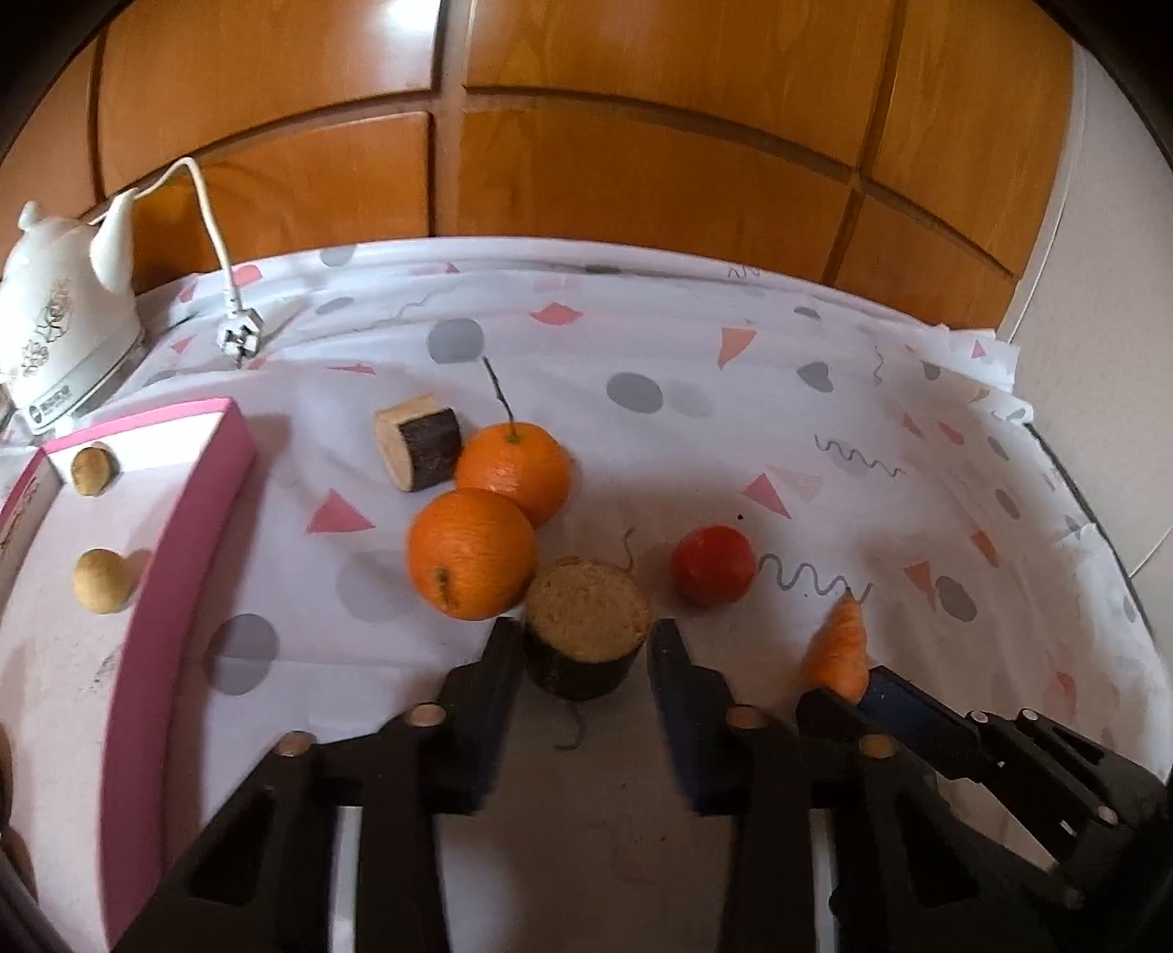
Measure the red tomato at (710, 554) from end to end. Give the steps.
Real span ≈ 2.7 cm
Edges: (705, 526), (721, 606)
Apparent span = √((721 - 705)² + (606 - 526)²) = 82 px
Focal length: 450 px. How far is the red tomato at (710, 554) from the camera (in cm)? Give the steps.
Distance from the camera = focal length × real span / apparent span = 450 × 2.7 / 82 = 14.8 cm
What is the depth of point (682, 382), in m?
0.24
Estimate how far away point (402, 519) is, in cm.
15.6
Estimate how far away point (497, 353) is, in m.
0.23
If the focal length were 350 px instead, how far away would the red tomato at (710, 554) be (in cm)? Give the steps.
Distance from the camera = focal length × real span / apparent span = 350 × 2.7 / 82 = 11.5 cm
